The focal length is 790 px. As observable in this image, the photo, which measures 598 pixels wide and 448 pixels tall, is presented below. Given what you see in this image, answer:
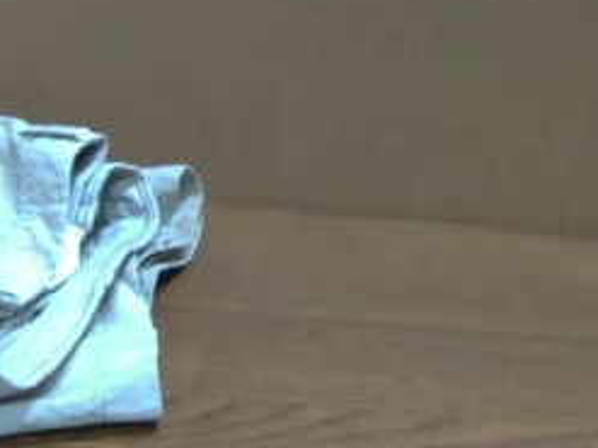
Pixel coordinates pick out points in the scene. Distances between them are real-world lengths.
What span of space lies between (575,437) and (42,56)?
0.44 m

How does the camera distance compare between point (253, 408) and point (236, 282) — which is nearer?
point (253, 408)

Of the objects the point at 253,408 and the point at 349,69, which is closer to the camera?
the point at 253,408

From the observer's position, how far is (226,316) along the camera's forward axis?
472mm

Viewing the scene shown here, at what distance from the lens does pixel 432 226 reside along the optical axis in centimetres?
62.4

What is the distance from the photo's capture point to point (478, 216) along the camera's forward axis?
2.103ft

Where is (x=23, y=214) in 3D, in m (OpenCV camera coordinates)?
(-0.164, -0.005, 0.467)

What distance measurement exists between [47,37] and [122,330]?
10.72 inches

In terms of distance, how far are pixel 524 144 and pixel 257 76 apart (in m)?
0.21

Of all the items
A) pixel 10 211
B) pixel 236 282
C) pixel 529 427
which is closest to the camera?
pixel 529 427

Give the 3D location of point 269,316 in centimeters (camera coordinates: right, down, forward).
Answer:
(-1.8, 5.7, 47.7)

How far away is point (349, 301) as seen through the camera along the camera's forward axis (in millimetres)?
504

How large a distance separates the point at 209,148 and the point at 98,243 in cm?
17.0

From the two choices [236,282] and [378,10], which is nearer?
[236,282]

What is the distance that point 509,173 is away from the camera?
627mm

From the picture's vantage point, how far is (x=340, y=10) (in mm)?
572

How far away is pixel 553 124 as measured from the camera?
0.61 meters

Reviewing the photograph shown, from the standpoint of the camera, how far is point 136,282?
1.470 feet

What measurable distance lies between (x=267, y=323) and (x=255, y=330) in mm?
12

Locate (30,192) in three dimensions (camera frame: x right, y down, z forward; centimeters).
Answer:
(-16.0, -1.8, 47.0)

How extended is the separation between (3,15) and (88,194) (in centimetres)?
18.1

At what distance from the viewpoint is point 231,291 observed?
0.50 m

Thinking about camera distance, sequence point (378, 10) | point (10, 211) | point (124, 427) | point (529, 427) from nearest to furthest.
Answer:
point (124, 427), point (529, 427), point (10, 211), point (378, 10)
